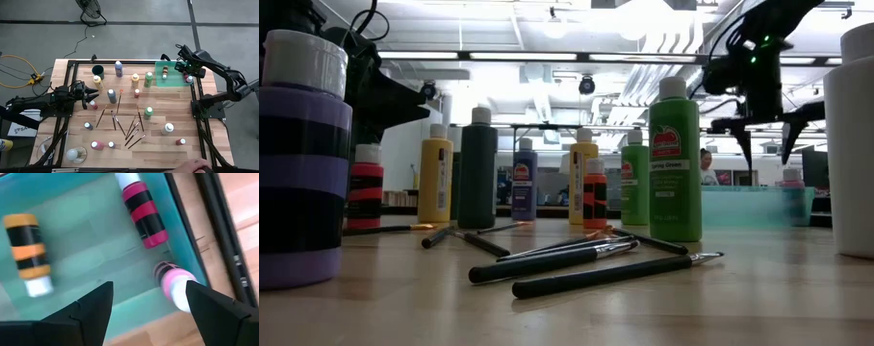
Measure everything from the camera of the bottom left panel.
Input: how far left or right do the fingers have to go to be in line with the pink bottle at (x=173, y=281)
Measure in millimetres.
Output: right by 21 millimetres
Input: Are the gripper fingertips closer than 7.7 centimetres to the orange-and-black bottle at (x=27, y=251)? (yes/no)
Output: no
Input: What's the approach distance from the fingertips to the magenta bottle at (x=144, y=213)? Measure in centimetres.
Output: 9.0 centimetres
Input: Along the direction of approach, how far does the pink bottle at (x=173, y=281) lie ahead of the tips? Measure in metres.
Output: 0.027 metres
